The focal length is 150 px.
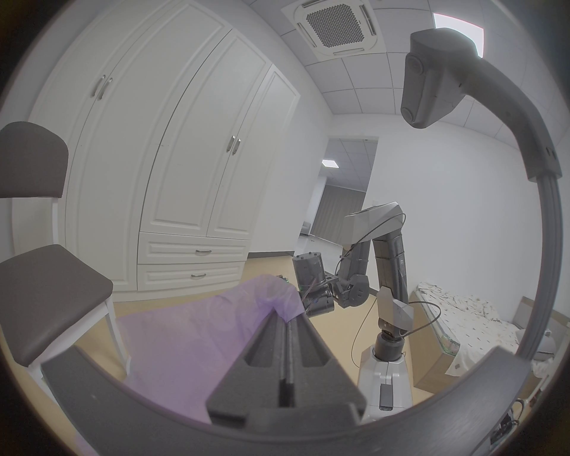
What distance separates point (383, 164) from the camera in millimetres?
2013

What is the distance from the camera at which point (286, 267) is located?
2.186 metres

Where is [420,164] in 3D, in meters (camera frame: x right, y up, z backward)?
(1.958, 0.926, -1.658)

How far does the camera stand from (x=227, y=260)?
110.1 cm

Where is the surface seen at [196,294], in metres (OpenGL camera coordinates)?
(-0.642, -0.474, -0.968)

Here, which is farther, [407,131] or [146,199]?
[407,131]

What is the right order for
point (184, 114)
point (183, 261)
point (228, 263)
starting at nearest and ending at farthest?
point (184, 114), point (183, 261), point (228, 263)

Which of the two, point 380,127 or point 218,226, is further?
point 380,127

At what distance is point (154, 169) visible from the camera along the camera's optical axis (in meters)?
0.576

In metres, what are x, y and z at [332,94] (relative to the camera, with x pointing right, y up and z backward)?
(0.814, 2.299, -2.051)

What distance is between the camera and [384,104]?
5.765 feet

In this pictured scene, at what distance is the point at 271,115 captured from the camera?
0.977 meters

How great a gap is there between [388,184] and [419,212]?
59.9 cm

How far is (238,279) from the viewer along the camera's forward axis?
1.260 metres

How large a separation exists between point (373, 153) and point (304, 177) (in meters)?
2.372

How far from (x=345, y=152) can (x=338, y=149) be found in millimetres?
219

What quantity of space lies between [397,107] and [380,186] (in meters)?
1.384

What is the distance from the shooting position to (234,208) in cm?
102.9

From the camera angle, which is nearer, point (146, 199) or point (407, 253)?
point (146, 199)

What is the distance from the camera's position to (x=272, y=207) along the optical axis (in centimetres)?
212.2

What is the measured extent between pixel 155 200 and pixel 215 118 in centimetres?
55.3

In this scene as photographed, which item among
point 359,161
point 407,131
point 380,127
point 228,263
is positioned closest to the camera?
point 228,263

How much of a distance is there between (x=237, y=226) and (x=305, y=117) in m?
2.043
